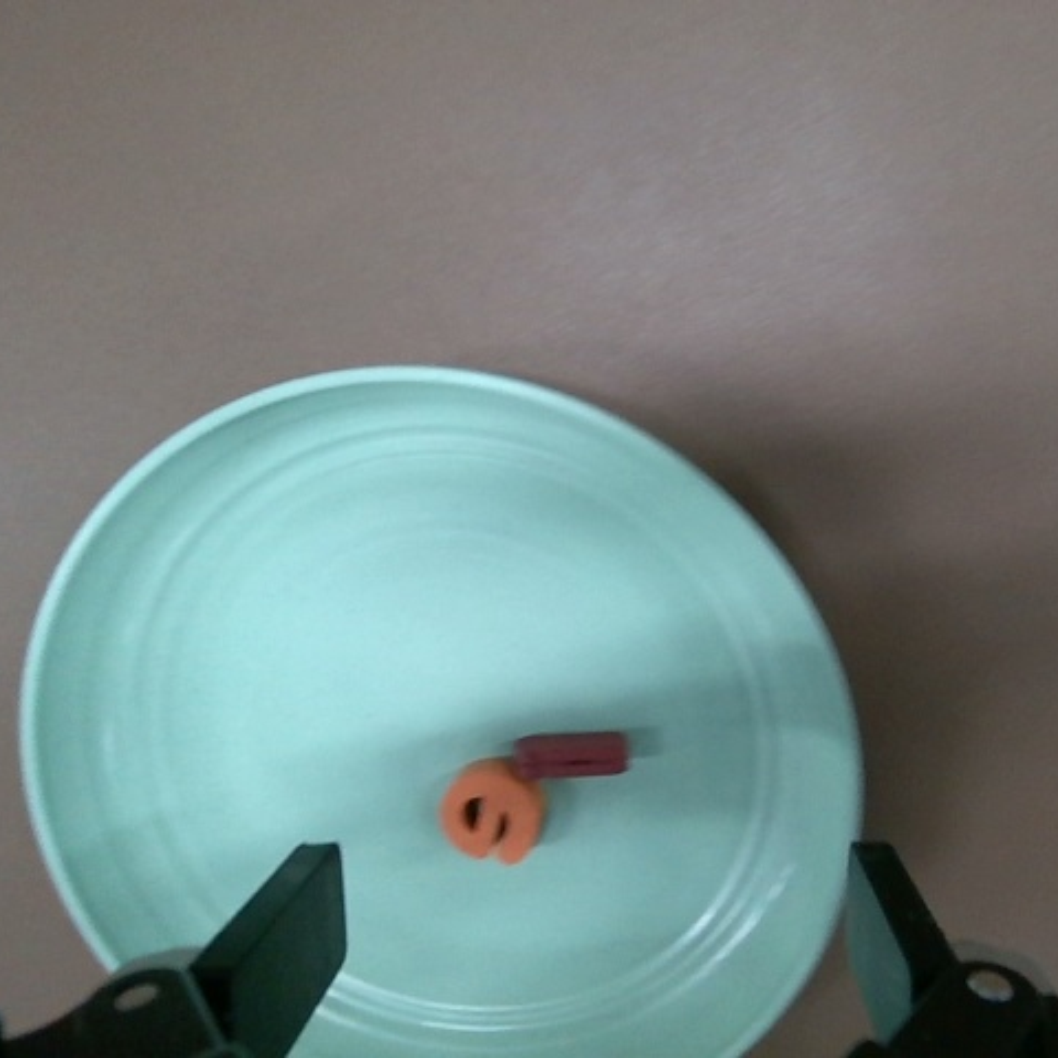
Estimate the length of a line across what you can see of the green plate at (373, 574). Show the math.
Physical size ~ 19.1 cm
Edge pixels: (23, 713), (851, 713)
Apparent size = 851 - 23 = 828 px
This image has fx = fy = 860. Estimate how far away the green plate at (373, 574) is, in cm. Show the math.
Distance = focal length * physical size / apparent size = 860 * 19.1 / 828 = 19.8 cm
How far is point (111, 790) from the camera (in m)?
0.208
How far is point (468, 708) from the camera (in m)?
0.211
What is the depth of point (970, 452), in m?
0.197
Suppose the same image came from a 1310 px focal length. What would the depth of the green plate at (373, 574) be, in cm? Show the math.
Distance = focal length * physical size / apparent size = 1310 * 19.1 / 828 = 30.2 cm
